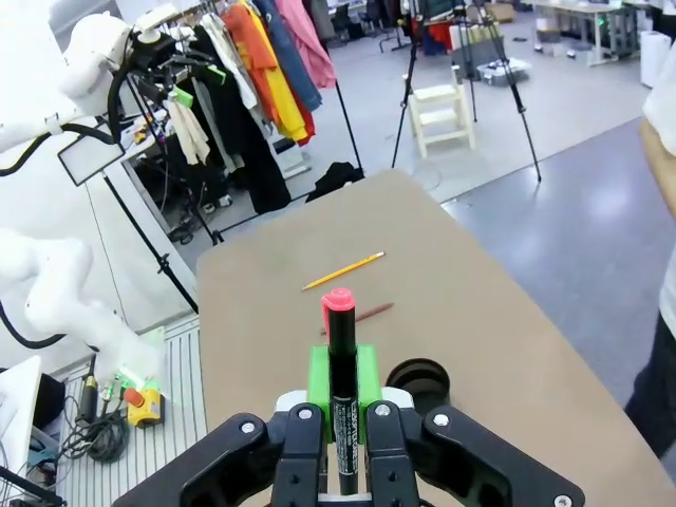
[request] Depth reading at the point at [111, 255]?
[reply] That's 1.77 metres.
[request] Depth reading at the black marker at [338, 350]?
[reply] That's 0.12 metres.
[request] Depth reading at the point at [151, 470]?
[reply] That's 0.70 metres.
[request] Depth reading at the point at [627, 72]?
[reply] That's 3.14 metres.
[request] Depth reading at the point at [360, 18]?
[reply] That's 5.99 metres.
